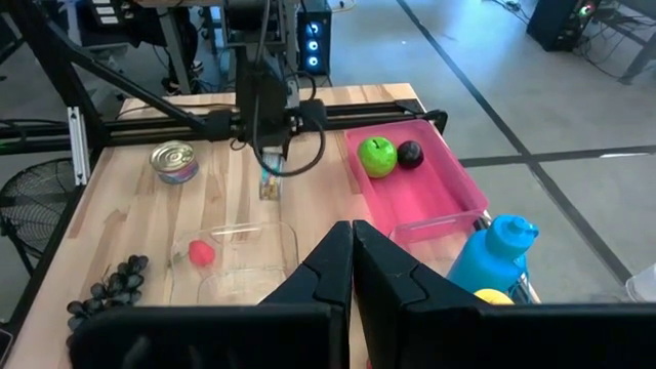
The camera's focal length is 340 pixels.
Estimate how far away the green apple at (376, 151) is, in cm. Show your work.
Physical size ≈ 7.8 cm
Opposite edges: (369, 137), (387, 173)
Size in pixels = √((387 − 369)² + (173 − 137)²) = 40 px
Distance = focal length × physical size ÷ size in pixels = 340 × 7.8 ÷ 40 = 66.3 cm
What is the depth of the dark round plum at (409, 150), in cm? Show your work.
Physical size ≈ 5.7 cm
Opposite edges: (409, 140), (411, 168)
Size in pixels = √((411 − 409)² + (168 − 140)²) = 28 px
Distance = focal length × physical size ÷ size in pixels = 340 × 5.7 ÷ 28 = 69.2 cm
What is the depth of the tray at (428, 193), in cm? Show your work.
Physical size ≈ 20.0 cm
Opposite edges: (359, 184), (464, 168)
Size in pixels = √((464 − 359)² + (184 − 168)²) = 106 px
Distance = focal length × physical size ÷ size in pixels = 340 × 20.0 ÷ 106 = 64.2 cm
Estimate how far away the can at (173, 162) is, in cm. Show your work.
Physical size ≈ 7.6 cm
Opposite edges: (154, 168), (194, 156)
Size in pixels = √((194 − 154)² + (168 − 156)²) = 42 px
Distance = focal length × physical size ÷ size in pixels = 340 × 7.6 ÷ 42 = 61.5 cm
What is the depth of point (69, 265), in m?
0.532
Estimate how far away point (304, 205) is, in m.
0.638
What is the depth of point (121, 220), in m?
0.595
